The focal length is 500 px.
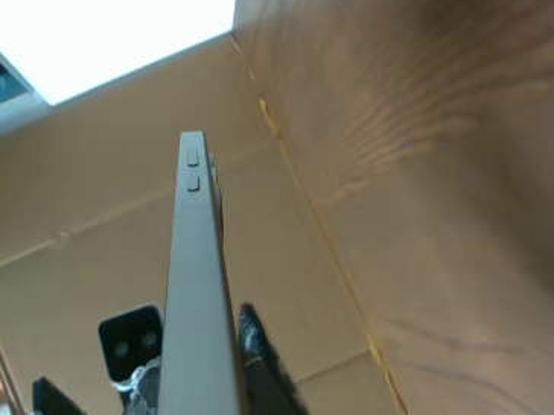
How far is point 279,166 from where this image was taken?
85.9cm

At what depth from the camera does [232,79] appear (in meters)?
0.86

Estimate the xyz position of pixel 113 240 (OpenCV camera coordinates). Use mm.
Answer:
(-279, 57, 808)

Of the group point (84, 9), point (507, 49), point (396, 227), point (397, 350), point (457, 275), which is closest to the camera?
point (507, 49)

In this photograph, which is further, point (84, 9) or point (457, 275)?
point (84, 9)

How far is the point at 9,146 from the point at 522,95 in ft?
2.56

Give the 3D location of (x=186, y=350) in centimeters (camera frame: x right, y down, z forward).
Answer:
(-1.4, 2.2, 7.4)

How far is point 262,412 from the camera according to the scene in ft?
0.23

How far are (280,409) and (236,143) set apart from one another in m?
0.80

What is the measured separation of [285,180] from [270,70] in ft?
0.63

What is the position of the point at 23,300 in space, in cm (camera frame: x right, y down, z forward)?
(-43.2, 15.9, 78.1)

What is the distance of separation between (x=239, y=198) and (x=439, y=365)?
39.3 cm

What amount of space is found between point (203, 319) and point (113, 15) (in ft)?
2.27

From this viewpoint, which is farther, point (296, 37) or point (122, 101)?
point (122, 101)

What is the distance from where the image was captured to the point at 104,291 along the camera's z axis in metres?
0.80

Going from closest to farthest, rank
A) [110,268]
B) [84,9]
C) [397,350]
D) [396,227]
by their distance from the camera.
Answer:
[396,227], [84,9], [397,350], [110,268]

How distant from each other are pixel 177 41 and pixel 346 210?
399 mm

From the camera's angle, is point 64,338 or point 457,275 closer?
point 457,275

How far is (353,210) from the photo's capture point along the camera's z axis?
671mm

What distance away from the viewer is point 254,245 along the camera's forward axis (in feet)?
2.75

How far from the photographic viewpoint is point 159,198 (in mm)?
825

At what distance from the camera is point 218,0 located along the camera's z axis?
751mm

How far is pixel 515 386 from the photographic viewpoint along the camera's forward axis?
0.47 metres
